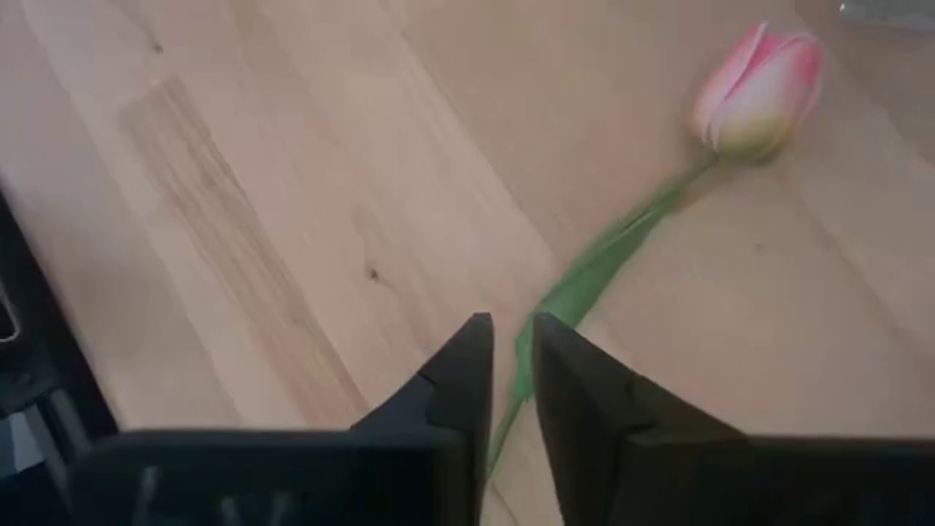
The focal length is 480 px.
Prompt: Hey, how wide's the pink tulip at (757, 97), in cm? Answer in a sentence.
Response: The width across the pink tulip at (757, 97) works out to 3.6 cm.

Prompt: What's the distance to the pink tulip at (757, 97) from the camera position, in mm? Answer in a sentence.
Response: The distance between the lens and the pink tulip at (757, 97) is 170 mm.

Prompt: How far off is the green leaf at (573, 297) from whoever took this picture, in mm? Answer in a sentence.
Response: From the lens, the green leaf at (573, 297) is about 186 mm away.

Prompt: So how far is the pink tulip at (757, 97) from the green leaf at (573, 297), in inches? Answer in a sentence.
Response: As the crow flies, the pink tulip at (757, 97) to the green leaf at (573, 297) is 3.9 in.

